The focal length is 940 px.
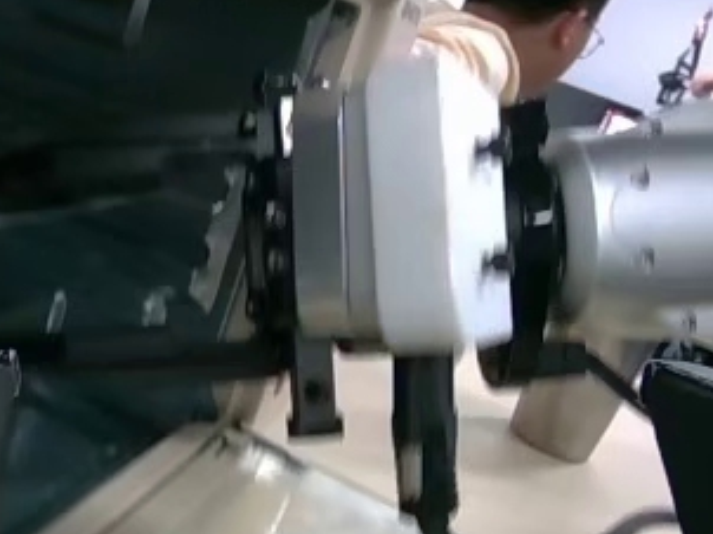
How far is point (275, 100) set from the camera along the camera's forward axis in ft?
0.61

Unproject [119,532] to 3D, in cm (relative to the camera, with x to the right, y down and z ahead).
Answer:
(-7.1, 8.0, 27.1)

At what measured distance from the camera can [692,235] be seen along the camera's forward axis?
0.22 meters

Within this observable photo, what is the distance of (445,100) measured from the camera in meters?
0.16

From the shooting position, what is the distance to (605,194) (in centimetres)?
22.2

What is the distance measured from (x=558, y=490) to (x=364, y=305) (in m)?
0.30

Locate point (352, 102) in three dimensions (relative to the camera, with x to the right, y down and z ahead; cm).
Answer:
(-0.1, -2.9, 16.8)

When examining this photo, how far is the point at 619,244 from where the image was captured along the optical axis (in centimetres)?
22.0

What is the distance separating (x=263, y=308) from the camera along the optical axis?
0.19 meters

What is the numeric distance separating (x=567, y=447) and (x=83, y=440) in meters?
0.26

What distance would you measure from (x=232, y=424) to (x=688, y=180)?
0.20 meters

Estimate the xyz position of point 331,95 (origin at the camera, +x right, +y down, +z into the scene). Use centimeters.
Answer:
(-0.5, -3.1, 17.1)

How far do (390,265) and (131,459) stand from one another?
18.1cm

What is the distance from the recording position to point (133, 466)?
30.7 cm

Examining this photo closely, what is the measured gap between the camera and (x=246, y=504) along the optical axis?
1.032 ft

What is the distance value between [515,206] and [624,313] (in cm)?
3.6

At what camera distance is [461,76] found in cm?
17.0
